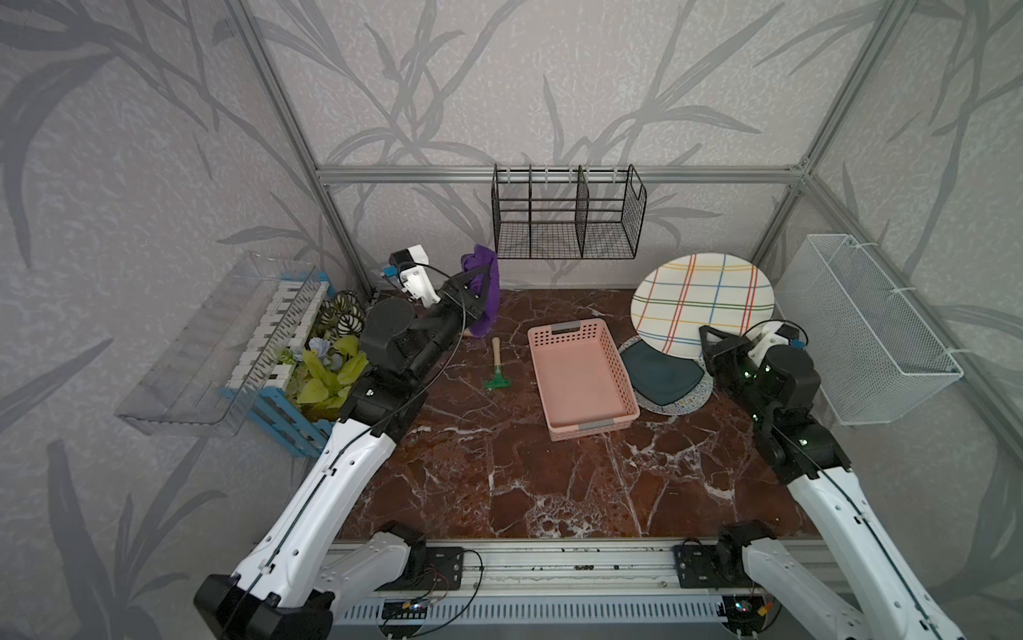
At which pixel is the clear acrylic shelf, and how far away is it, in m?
(221, 353), 0.709 m
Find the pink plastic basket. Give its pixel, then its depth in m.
(582, 374), 1.022 m
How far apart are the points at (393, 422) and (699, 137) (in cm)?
89.8
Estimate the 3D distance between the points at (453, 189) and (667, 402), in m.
0.762
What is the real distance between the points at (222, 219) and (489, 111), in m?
0.567
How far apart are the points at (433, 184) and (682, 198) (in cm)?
65.3
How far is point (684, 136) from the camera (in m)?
0.918
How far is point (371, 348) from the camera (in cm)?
44.6
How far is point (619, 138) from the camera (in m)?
0.923
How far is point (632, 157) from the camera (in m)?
0.955
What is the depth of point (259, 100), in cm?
79.2
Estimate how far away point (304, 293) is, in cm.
74.4
